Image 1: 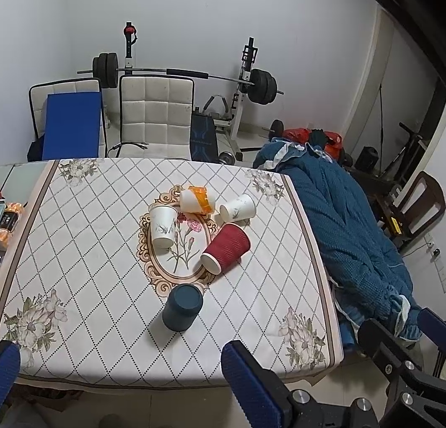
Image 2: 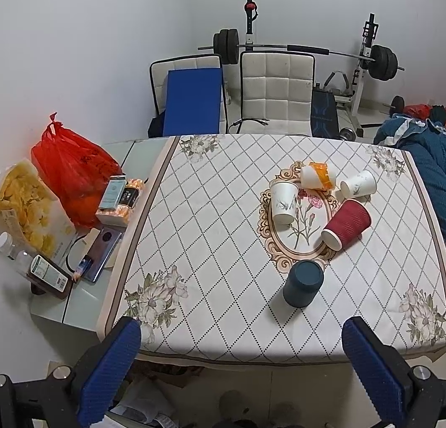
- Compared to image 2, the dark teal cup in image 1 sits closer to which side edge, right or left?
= left
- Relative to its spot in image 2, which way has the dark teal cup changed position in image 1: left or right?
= left
